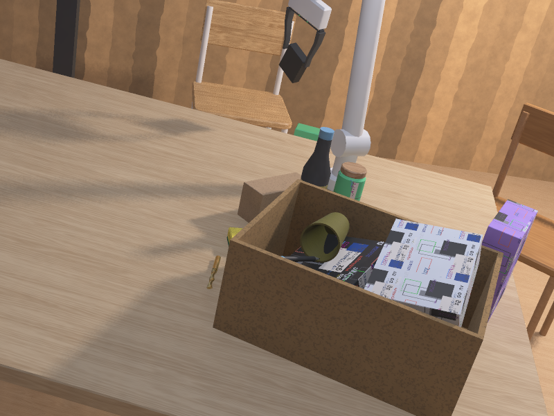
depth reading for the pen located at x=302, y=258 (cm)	115.8
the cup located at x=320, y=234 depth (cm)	127.3
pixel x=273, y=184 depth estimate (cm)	151.2
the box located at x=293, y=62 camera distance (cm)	190.5
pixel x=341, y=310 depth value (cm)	105.0
